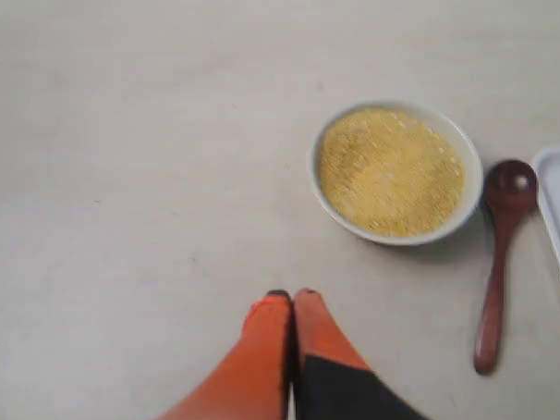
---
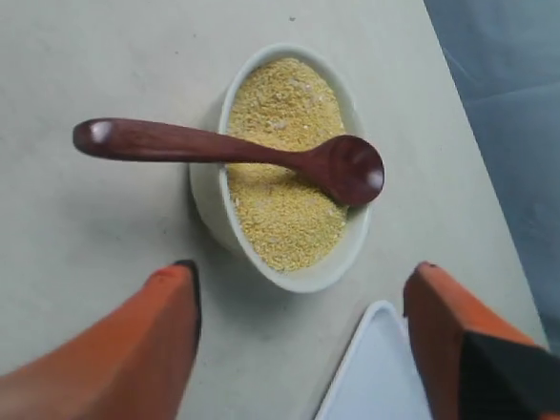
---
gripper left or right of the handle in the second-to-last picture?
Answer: Left.
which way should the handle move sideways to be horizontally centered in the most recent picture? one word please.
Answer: Right.
